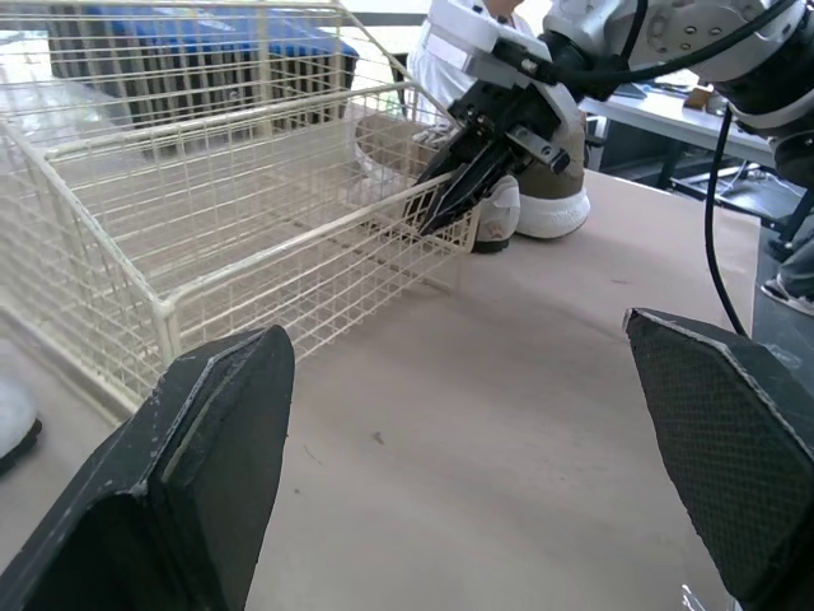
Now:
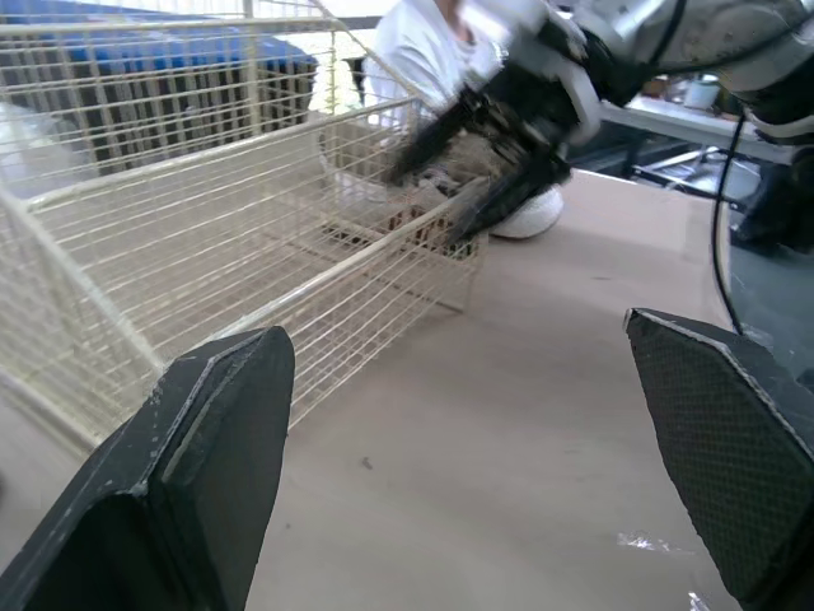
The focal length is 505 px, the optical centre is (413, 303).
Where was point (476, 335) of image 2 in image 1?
[490, 327]
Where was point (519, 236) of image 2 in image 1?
[543, 236]
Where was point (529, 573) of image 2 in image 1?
[521, 553]
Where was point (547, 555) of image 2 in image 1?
[540, 538]
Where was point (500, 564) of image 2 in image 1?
[493, 542]
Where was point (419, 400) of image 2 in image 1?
[428, 383]
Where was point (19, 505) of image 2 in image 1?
[47, 447]
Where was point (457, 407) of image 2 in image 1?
[464, 394]
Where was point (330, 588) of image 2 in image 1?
[326, 548]
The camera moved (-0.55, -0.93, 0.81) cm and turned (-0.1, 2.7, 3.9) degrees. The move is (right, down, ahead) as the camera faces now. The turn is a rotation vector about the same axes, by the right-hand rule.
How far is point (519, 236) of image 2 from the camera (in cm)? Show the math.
In image 1: (543, 236)
Lens distortion: small
Without the rotation = (543, 236) rotated by (0.1, -2.7, -3.9) degrees = (513, 228)
Disparity in y = 228 − 236 = -8 px, too small to triangulate
Depth ≈ 50.9 cm
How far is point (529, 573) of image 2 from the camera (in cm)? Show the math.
In image 1: (521, 553)
Lens distortion: small
Without the rotation = (521, 553) rotated by (0.1, -2.7, -3.9) degrees = (513, 542)
Disparity in y = 542 − 573 = -31 px
Pixels from centre = 542 − 303 = 239 px
Depth = (focal length × move down − pixels from centre × move ahead) ÷ disparity = (505 × (-0.93) − 239 × 0.81) ÷ (-31) = (-469.65 − 193.59) ÷ (-31) = -663.24 ÷ (-31) = 21.4 cm
